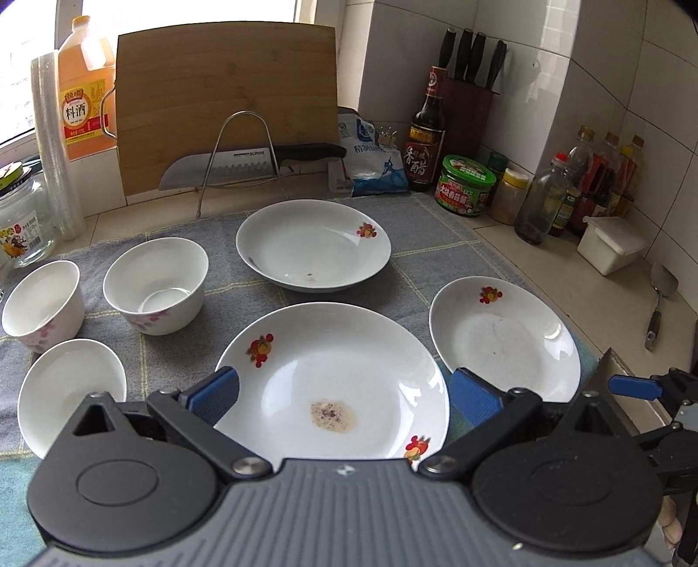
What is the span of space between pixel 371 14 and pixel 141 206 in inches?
20.63

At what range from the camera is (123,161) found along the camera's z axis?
34.7cm

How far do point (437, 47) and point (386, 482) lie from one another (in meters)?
0.725

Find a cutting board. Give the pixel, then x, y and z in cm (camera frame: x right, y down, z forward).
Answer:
[227, 100], at (-17.2, -28.0, 39.2)

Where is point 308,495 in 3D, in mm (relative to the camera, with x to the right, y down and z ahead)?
(-7, 37, 51)

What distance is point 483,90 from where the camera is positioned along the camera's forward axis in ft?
1.595

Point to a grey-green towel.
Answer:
(441, 227)

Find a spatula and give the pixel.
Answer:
[659, 301]

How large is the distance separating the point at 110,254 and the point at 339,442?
0.369 meters

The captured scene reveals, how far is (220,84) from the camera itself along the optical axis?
0.377 m

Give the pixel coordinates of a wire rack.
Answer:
(212, 157)

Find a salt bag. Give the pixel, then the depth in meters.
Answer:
(375, 162), 0.527 meters

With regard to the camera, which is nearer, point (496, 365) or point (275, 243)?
point (496, 365)

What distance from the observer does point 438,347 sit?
0.905ft

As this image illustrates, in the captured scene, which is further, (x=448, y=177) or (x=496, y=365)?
(x=448, y=177)

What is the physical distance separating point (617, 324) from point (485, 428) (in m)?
0.513

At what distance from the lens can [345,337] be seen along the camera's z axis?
29.4cm

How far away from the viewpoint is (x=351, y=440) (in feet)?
0.757

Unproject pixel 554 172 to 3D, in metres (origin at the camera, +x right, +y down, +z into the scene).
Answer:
(0.351, -0.203, 0.436)

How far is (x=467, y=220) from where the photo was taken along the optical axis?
21.11 inches

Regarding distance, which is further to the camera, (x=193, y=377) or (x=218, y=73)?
(x=218, y=73)

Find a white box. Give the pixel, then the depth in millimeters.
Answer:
(611, 244), 441 millimeters

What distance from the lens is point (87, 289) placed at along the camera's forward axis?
301mm
